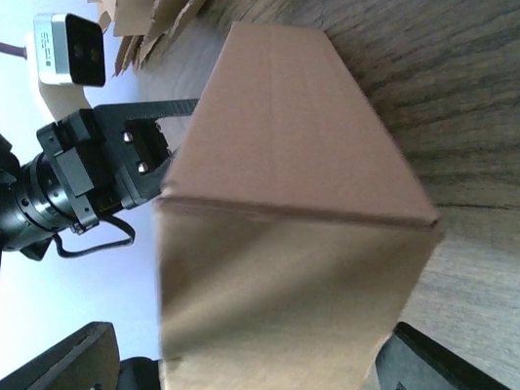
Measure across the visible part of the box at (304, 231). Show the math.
True size ≈ 4.9 cm
Edge pixels: (158, 231), (439, 231)
Apparent size = 439 - 158 = 281 px
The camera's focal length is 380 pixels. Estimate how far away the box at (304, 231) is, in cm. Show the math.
Depth = focal length × true size / apparent size = 380 × 4.9 / 281 = 6.6 cm
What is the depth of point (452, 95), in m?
0.151
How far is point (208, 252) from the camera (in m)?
0.069
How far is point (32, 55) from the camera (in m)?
0.240
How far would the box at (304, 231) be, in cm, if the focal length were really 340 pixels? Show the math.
Depth = focal length × true size / apparent size = 340 × 4.9 / 281 = 5.9 cm
